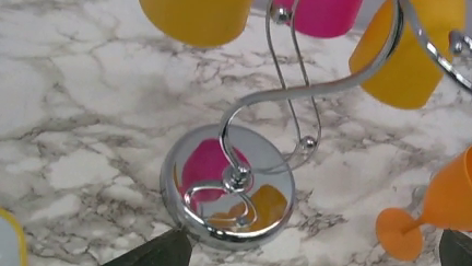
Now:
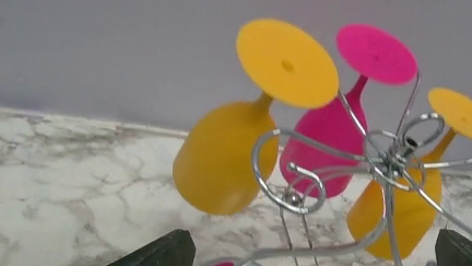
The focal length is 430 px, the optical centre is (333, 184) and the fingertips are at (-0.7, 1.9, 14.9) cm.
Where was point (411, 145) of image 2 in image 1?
out of view
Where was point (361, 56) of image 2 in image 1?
out of view
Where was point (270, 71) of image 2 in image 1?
out of view
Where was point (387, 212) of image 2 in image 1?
[399, 16]
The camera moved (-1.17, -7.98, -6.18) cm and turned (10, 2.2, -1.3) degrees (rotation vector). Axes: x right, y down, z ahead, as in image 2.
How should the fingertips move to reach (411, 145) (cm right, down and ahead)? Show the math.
Same point in image 1: out of view, so can't triangulate
Estimated depth ≈ 31.1 cm
Right of the camera = (x - centre x) × depth / focal length = (411 - 333) × 31.1 / 430 = 5.6 cm
Down from the camera = (y - centre y) × depth / focal length = (145 - 184) × 31.1 / 430 = -2.8 cm
From the fingertips = (right, down, depth) - fingertips = (5.6, -2.8, 31.1) - (-0.7, 1.9, 14.9) = (6.3, -4.7, 16.2) cm
Between the fingers? no
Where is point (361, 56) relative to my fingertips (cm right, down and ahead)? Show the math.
Same point in image 1: out of view, so can't triangulate
Estimated depth ≈ 35.6 cm
Right of the camera = (x - centre x) × depth / focal length = (361 - 333) × 35.6 / 430 = 2.3 cm
Down from the camera = (y - centre y) × depth / focal length = (56 - 184) × 35.6 / 430 = -10.6 cm
From the fingertips = (right, down, depth) - fingertips = (2.3, -10.6, 35.6) - (-0.7, 1.9, 14.9) = (3.0, -12.5, 20.7) cm
Between the fingers? no
